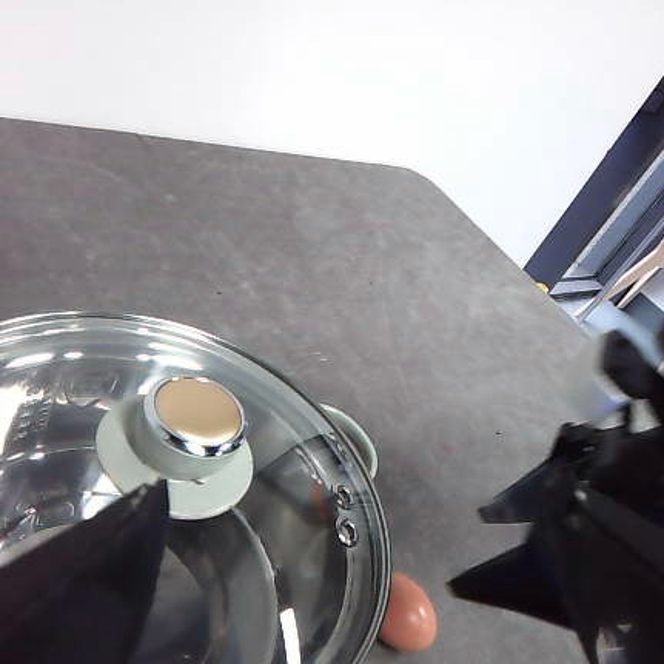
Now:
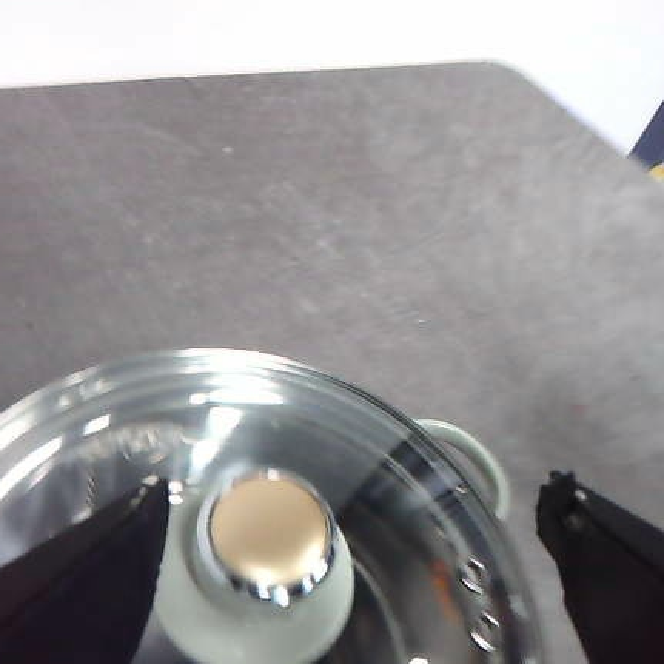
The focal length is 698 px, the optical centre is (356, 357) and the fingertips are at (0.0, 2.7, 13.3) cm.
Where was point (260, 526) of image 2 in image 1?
[191, 410]
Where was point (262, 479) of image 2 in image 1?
[196, 380]
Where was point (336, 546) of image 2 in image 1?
[242, 442]
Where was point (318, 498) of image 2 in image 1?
[235, 401]
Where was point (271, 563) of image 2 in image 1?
[196, 433]
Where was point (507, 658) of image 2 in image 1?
[362, 551]
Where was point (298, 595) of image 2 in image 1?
[213, 454]
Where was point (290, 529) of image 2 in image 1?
[212, 417]
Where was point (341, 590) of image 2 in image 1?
[241, 476]
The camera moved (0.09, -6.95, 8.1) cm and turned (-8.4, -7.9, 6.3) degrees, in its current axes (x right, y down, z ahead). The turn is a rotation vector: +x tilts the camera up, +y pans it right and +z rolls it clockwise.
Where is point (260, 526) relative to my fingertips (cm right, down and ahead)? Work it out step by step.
Same point in image 1: (191, 410)
Lens distortion: small
Without the rotation = (191, 410) rotated by (8.4, 7.9, -6.3) degrees = (291, 320)
Parallax in y = 320 − 526 = -206 px
Pixels from centre = 320 − 357 = -37 px
Depth = (focal length × move down − pixels from centre × move ahead) / parallax = (698 × (-6.95) − (-37) × 8.1) / (-206) = (-4851.1 − (-299.7)) / (-206) = -4551.4 / (-206) = 22.1 cm
Right of the camera = (x − centre x) × depth / focal length = (260 − 356) × 22.1 / 698 = -3.0 cm
Down from the camera = (y − centre y) × depth / focal length = (526 − 357) × 22.1 / 698 = 5.4 cm
From the fingertips = (right, down, depth) − fingertips = (-3.0, 5.4, 22.1) − (0.0, 2.7, 13.3) = (-3.0, 2.7, 8.8) cm
Is that point where the fingertips would close? no
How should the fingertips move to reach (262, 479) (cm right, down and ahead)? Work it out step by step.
Same point in image 1: (196, 380)
Lens distortion: small
Without the rotation = (196, 380) rotated by (8.4, 7.9, -6.3) degrees = (292, 290)
Parallax in y = 290 − 479 = -189 px
Pixels from centre = 290 − 357 = -67 px
Depth = (focal length × move down − pixels from centre × move ahead) / parallax = (698 × (-6.95) − (-67) × 8.1) / (-189) = (-4851.1 − (-542.7)) / (-189) = -4308.4 / (-189) = 22.8 cm
Right of the camera = (x − centre x) × depth / focal length = (262 − 356) × 22.8 / 698 = -3.1 cm
Down from the camera = (y − centre y) × depth / focal length = (479 − 357) × 22.8 / 698 = 4.0 cm
From the fingertips = (right, down, depth) − fingertips = (-3.1, 4.0, 22.8) − (0.0, 2.7, 13.3) = (-3.1, 1.3, 9.5) cm
Is that point where the fingertips would close? no
